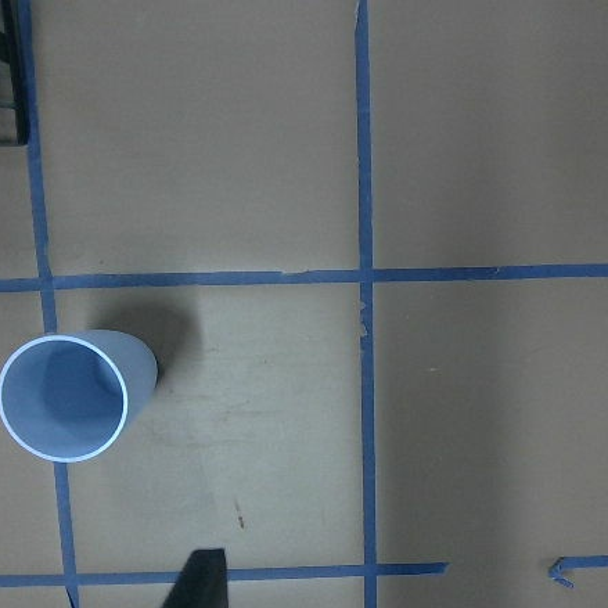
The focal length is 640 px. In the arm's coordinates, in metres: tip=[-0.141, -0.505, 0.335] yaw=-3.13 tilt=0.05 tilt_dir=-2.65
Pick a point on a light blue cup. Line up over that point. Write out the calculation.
Light blue cup: at (74, 388)
Where the gripper would land: (369, 368)
Error right in the image ≈ -0.219 m
Error up in the image ≈ -0.005 m
Image right, in the arm's axes = (cos(yaw), sin(yaw)) = (cos(-3.13), sin(-3.13)) = (-1.000, -0.012)
Image up, in the arm's axes = (-sin(yaw), cos(yaw)) = (0.012, -1.000)
Move = error right * image right + error up * image up = -0.219 * (-1.000, -0.012) + (-0.005) * (0.012, -1.000) = (0.219, 0.008) m
Goal = tip + move = (-0.141, -0.505) + (0.219, 0.008) = (0.078, -0.497) m
Length of the move = sqrt(0.219^2 + 0.008^2) = 0.219 m
Already lined up (within 0.02 m)? 0.219 >= 0.02, so no
